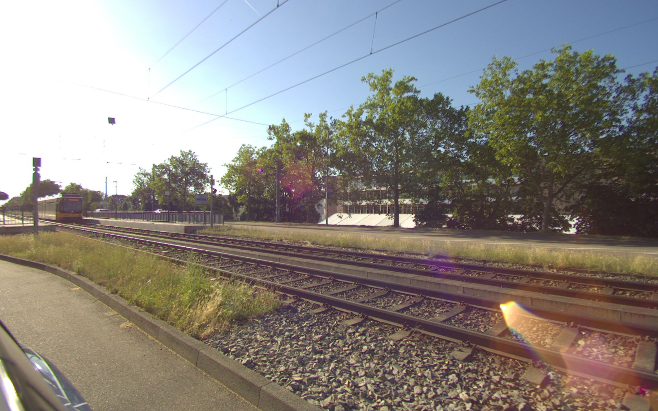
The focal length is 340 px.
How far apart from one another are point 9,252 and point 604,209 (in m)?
29.8

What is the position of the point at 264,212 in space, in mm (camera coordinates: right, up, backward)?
(-9894, -1398, -57008)

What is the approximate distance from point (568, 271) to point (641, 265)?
1.37 metres

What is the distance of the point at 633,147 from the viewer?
18915mm

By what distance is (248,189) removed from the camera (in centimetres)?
4850

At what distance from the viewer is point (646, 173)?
18464mm

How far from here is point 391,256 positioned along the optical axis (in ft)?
31.4

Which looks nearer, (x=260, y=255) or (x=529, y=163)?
(x=260, y=255)

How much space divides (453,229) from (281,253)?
66.4 feet

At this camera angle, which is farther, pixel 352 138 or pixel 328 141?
pixel 328 141

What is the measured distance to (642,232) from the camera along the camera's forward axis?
20610mm

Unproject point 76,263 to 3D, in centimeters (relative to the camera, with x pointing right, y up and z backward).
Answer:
(-532, -124, -736)

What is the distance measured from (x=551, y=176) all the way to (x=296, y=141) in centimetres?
2233

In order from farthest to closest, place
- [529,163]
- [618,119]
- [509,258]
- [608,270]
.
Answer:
[529,163]
[618,119]
[509,258]
[608,270]

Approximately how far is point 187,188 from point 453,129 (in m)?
50.8

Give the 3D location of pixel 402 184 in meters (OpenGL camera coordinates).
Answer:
(8.57, 2.10, -37.45)

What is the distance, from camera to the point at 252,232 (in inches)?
750

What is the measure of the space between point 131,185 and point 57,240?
73.9 meters

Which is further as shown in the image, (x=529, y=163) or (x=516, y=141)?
(x=529, y=163)

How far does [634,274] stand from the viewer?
6.93 m

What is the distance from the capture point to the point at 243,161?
1803 inches

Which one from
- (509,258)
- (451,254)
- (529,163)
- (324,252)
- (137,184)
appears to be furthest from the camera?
(137,184)

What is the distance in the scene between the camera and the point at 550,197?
27740mm
